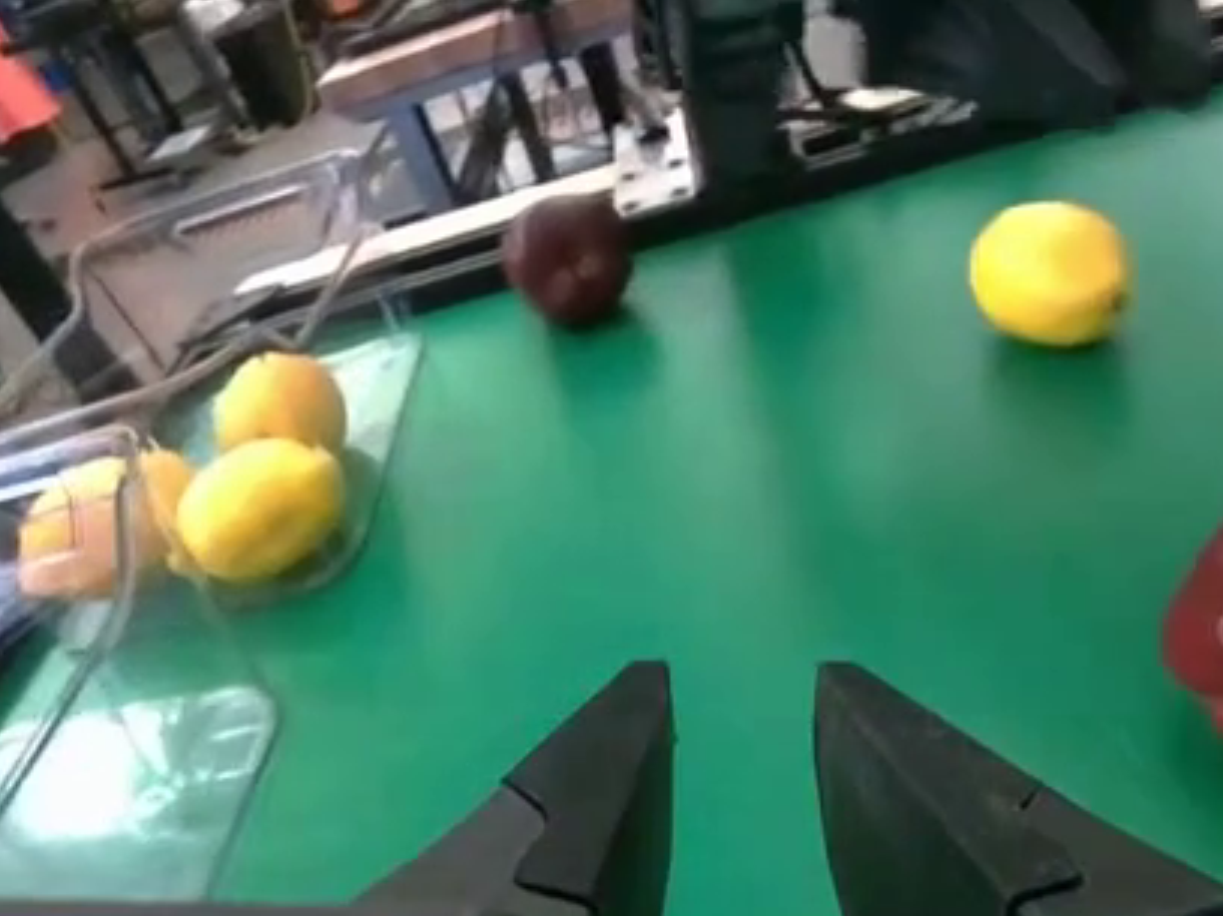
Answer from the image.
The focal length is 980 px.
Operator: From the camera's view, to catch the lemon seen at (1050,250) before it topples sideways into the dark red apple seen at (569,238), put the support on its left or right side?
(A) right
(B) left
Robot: (B)
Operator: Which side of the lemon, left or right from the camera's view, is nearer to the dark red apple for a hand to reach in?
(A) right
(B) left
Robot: (B)
